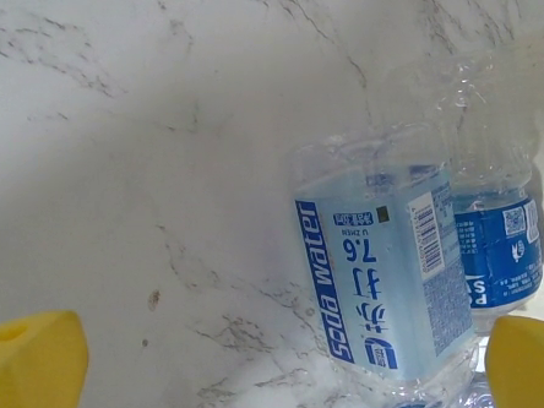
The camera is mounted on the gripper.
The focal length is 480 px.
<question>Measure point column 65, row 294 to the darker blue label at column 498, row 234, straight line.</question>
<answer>They're about 182 mm apart.</answer>
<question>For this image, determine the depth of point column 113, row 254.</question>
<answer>That's 174 mm.</answer>
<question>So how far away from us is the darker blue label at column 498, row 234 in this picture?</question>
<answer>Somewhere near 217 mm.</answer>
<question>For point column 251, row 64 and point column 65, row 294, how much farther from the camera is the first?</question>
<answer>Point column 251, row 64 is farther by 40 mm.</answer>
